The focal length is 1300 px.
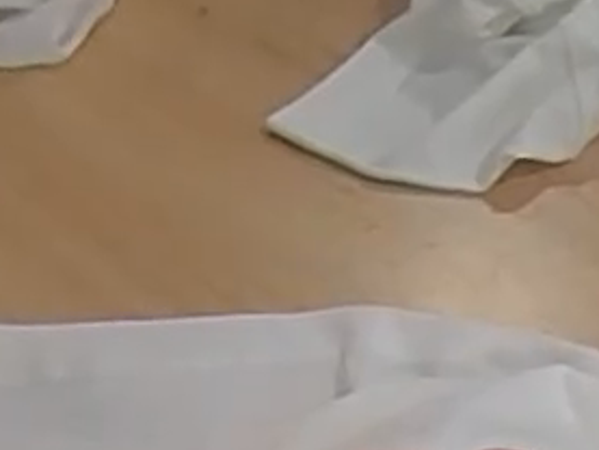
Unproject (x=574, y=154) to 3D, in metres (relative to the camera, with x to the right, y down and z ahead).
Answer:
(0.138, -0.035, 0.645)

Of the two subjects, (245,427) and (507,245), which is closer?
(245,427)

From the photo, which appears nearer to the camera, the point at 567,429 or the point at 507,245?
the point at 567,429

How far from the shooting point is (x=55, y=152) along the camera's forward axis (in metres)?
0.663

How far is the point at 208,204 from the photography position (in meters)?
0.636

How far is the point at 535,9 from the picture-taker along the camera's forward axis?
681 mm

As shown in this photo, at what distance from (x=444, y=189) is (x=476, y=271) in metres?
0.059

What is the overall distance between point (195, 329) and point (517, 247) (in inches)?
6.11

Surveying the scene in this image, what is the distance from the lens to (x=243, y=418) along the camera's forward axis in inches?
20.79

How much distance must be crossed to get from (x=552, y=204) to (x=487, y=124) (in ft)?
0.173

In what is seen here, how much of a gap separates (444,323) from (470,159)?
10.8 centimetres

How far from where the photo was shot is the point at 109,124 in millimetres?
687

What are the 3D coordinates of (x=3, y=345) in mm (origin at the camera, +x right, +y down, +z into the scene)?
(-124, 50, 561)

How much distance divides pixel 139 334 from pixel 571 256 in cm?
20.0

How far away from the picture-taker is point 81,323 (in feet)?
1.870

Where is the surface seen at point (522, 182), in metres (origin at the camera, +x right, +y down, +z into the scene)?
(0.110, -0.021, 0.634)

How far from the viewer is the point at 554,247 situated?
1.980 feet

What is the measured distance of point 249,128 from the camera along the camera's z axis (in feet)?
2.201

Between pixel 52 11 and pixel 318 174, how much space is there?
7.14 inches

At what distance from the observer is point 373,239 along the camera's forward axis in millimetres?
614
